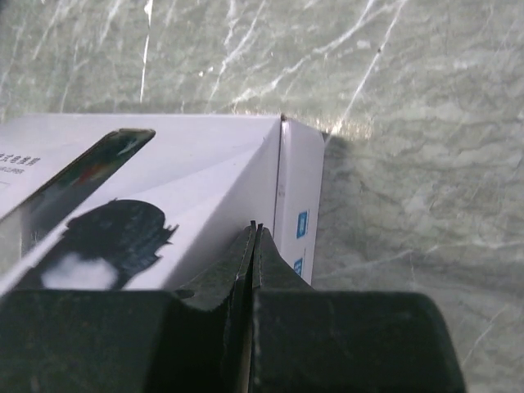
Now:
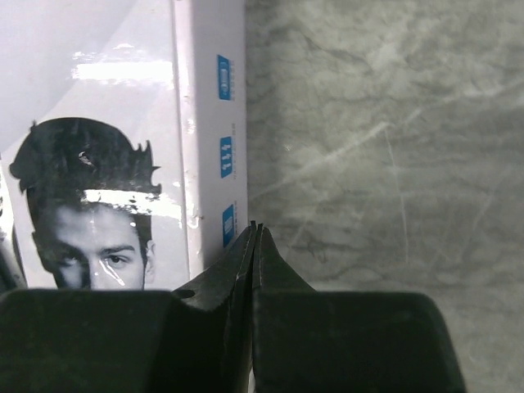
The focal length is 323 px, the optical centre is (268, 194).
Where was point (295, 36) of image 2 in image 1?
[353, 179]
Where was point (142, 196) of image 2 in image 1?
hidden
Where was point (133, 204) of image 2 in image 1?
hidden
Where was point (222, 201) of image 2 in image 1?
hidden
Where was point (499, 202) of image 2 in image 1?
[498, 331]
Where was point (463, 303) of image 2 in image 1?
out of view
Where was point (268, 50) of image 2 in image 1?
[334, 184]
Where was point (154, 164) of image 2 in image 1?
hidden
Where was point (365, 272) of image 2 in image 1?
hidden
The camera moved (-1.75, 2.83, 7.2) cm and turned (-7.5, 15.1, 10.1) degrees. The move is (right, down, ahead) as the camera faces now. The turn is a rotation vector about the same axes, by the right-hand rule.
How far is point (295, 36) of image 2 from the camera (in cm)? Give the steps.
Match in image 1: (353, 179)
Lens distortion: small
With the camera's turn undone = (353, 179) rotated by (7.5, -15.1, -10.1) degrees = (259, 130)
Shift in y = 130 − 36 = 94 px
Pixels from centre = 130 − 194 = -64 px
Depth = (focal length × move down − pixels from centre × move ahead) / shift = (323 × 2.83 − (-64) × 7.2) / 94 = (914.09 − (-460.8)) / 94 = 1374.89 / 94 = 14.6 cm
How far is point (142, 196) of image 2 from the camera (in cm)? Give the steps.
Match in image 1: hidden, so can't triangulate
Depth ≈ 11.0 cm
